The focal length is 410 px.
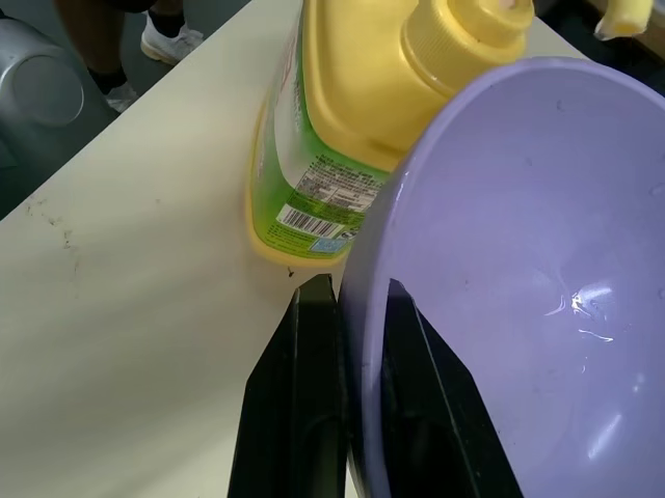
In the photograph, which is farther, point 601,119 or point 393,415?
point 601,119

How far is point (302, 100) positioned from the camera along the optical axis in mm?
140

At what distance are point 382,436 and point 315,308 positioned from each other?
0.92 inches

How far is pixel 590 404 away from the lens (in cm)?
14.2

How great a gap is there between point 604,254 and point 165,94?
0.849 ft

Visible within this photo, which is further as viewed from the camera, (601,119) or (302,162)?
(302,162)

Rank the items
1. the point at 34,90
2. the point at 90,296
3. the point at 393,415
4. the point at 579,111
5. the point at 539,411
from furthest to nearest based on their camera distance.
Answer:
the point at 34,90 → the point at 90,296 → the point at 539,411 → the point at 579,111 → the point at 393,415

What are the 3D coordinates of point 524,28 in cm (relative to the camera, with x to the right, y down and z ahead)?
(5.2, -5.8, 10.7)

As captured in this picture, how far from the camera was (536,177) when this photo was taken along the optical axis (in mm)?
128

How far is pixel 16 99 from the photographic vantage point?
0.296 meters

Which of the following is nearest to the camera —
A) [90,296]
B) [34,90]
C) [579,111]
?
[579,111]

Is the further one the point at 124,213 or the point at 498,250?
the point at 124,213

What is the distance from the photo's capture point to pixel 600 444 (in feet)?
0.458

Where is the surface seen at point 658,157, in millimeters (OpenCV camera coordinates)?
(99, -27, 121)

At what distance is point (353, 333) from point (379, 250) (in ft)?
0.050

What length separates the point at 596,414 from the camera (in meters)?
0.141

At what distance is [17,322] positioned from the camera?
196 mm

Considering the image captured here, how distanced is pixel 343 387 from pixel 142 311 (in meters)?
0.186

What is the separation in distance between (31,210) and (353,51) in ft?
0.623

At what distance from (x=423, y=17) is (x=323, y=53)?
0.034 metres

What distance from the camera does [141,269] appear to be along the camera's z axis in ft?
0.735

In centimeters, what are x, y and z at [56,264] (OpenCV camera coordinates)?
(-14.0, 0.8, 21.0)

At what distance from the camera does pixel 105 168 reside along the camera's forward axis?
0.775 ft
